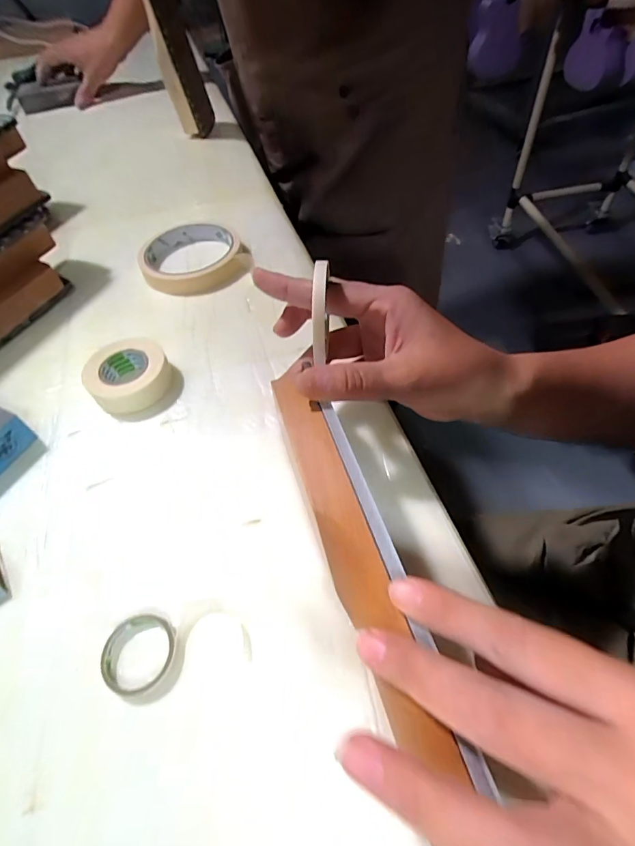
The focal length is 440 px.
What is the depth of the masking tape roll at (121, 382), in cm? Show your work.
Edge pixels: (81, 378), (172, 378)
Actual size: about 6.4 cm
Size in pixels = 172 - 81 = 91 px
Depth = focal length * actual size / size in pixels = 440 * 6.4 / 91 = 30.9 cm
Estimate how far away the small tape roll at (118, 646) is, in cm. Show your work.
Edge pixels: (137, 614), (137, 696)
Actual size: about 3.9 cm
Size in pixels = 696 - 614 = 82 px
Depth = focal length * actual size / size in pixels = 440 * 3.9 / 82 = 20.9 cm
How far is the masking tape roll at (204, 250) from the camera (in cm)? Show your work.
Edge pixels: (138, 259), (252, 259)
Actual size: about 10.4 cm
Size in pixels = 252 - 138 = 114 px
Depth = focal length * actual size / size in pixels = 440 * 10.4 / 114 = 40.1 cm
